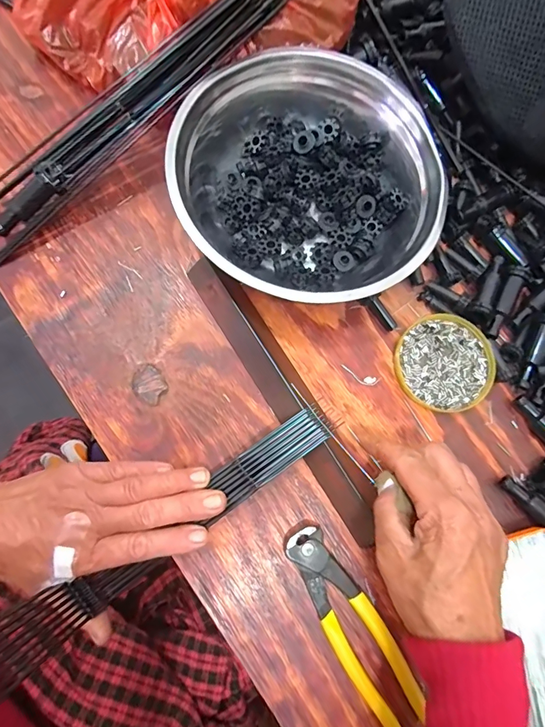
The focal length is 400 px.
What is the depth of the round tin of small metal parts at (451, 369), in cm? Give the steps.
Endpoints: (393, 364), (496, 364)
Real size ≈ 8.9 cm
Apparent size = 496 - 393 = 103 px
Distance = focal length × real size / apparent size = 400 × 8.9 / 103 = 34.6 cm
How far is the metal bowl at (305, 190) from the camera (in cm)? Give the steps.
Endpoints: (165, 175), (446, 175)
Real size ≈ 23.5 cm
Apparent size = 446 - 165 = 281 px
Distance = focal length × real size / apparent size = 400 × 23.5 / 281 = 33.5 cm
